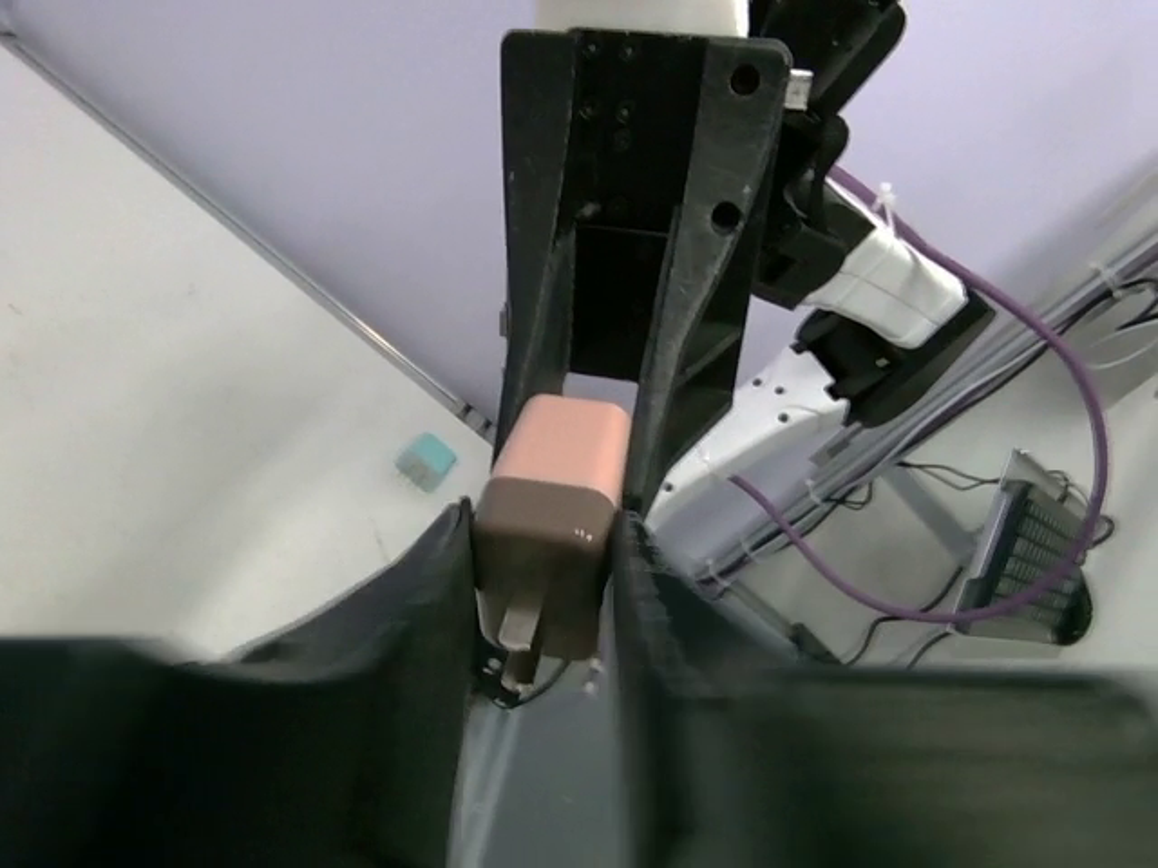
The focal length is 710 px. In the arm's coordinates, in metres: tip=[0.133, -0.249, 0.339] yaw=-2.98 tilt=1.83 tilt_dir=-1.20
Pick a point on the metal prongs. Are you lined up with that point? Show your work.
Metal prongs: at (520, 639)
Spot straight below the gripper: (548, 522)
Offset right in the image ≈ 0.003 m
Offset up in the image ≈ -0.024 m
Image right, in the arm's axes = (cos(yaw), sin(yaw)) = (cos(-2.98), sin(-2.98)) = (-0.987, -0.161)
Image up, in the arm's axes = (-sin(yaw), cos(yaw)) = (0.161, -0.987)
Move = offset right · image right + offset up · image up = 0.003 · (-0.987, -0.161) + (-0.024) · (0.161, -0.987) = (-0.007, 0.023) m
Target = tip + move = (0.133, -0.249) + (-0.007, 0.023) = (0.126, -0.226) m
Distance to move = √((-0.007)² + 0.023²) = 0.024 m
Lined up (within 0.02 m)? 0.024 ≥ 0.02, so no
